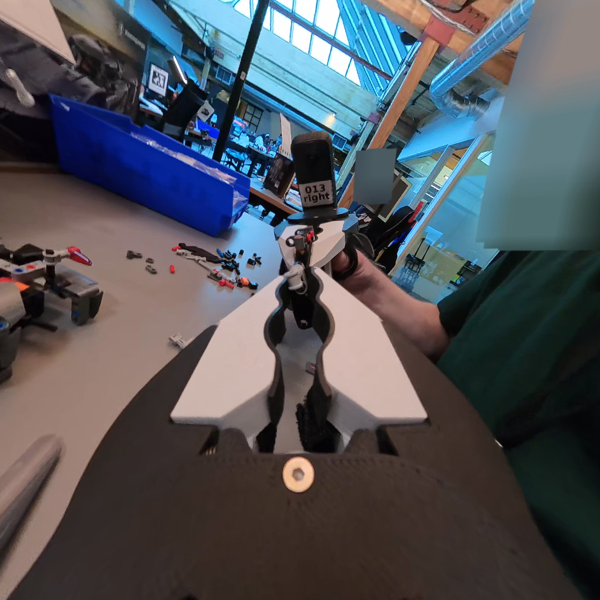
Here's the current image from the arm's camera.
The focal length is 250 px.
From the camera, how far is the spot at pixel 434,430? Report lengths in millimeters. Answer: about 60 mm
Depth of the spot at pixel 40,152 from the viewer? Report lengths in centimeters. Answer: about 39.4 cm
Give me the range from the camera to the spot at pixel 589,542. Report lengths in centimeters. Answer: about 16.3 cm
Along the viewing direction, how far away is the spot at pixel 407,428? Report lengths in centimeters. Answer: about 6.1 cm
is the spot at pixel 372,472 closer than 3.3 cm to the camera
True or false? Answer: false
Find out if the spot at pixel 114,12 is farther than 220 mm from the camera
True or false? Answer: true
